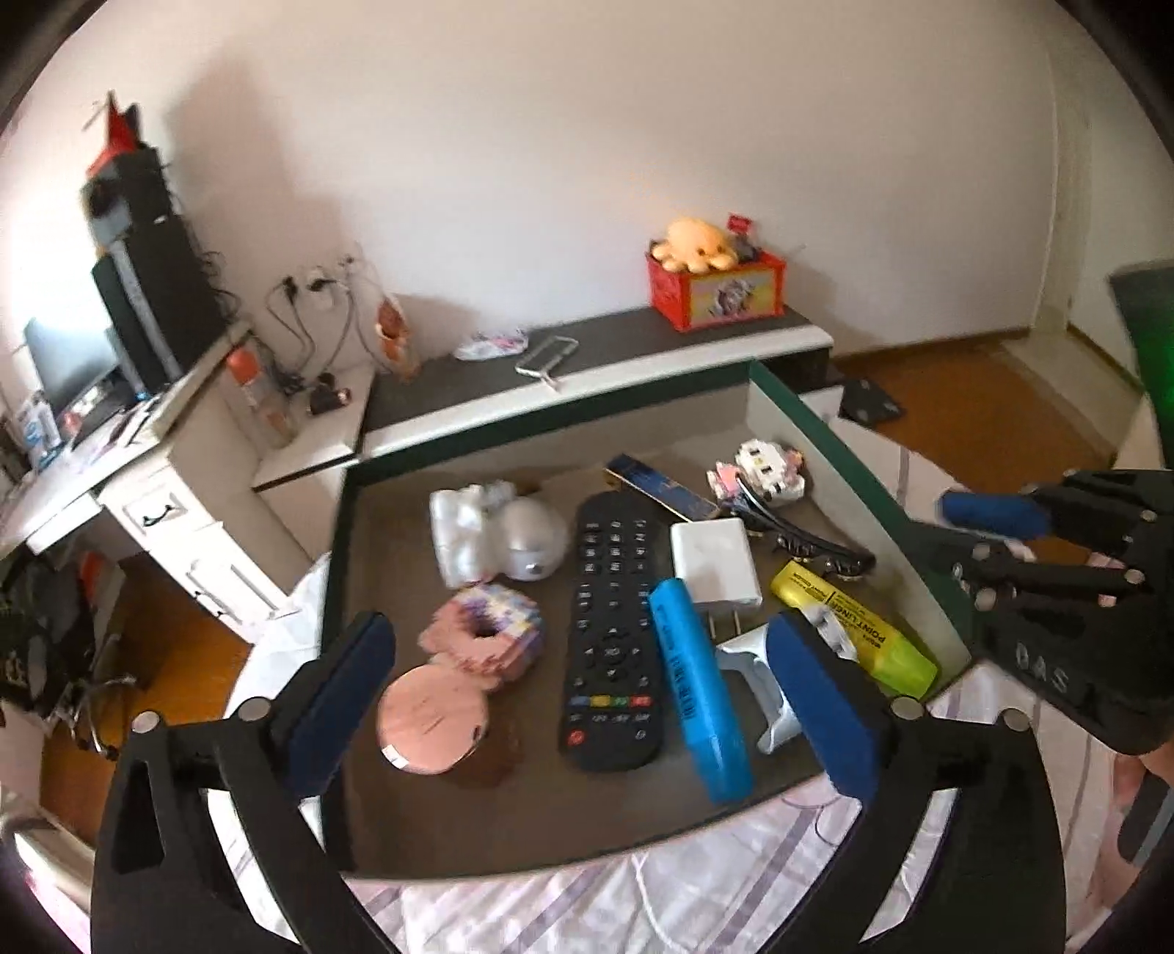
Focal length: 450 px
gripper aperture needed for the black remote (inches)?

About 1.6 in.

How far into the scene is the red toy box located at x=715, y=290, counting from the camera (inches)?

About 39.3 in.

What is the Euclidean distance between the white plug adapter located at x=717, y=564 and the pink brick donut located at x=487, y=635 (inches)?

About 4.5 in.

